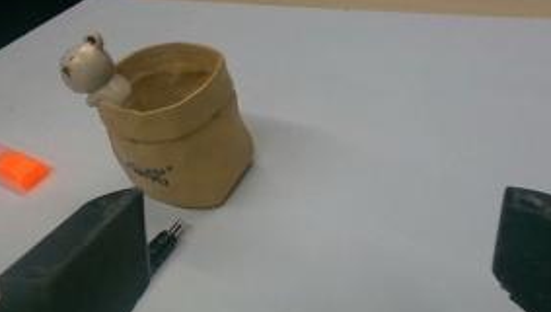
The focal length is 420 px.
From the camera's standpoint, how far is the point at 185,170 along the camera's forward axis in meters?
0.235

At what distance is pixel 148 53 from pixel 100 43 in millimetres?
43

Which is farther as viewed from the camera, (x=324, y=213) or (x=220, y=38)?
(x=220, y=38)

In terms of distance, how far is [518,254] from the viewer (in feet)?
0.272

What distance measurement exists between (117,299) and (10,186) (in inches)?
11.46

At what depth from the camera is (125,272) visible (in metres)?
0.081

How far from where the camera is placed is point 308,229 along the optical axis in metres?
0.232

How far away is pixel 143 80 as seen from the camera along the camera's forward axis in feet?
0.879

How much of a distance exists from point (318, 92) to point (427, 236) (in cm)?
15.3

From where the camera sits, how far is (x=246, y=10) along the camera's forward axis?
477mm

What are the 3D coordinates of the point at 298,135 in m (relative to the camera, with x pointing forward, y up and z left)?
(0.294, 0.014, -0.016)

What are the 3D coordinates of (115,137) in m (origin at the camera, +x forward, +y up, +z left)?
(0.237, 0.010, 0.088)

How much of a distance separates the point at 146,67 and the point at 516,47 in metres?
0.266

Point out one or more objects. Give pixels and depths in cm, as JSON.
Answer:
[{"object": "cup", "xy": [182, 129], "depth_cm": 21.8}]

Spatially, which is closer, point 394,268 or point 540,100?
point 394,268

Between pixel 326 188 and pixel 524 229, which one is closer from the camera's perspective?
pixel 524 229

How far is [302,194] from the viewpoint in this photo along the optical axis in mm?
252

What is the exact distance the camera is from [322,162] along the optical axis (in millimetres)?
269
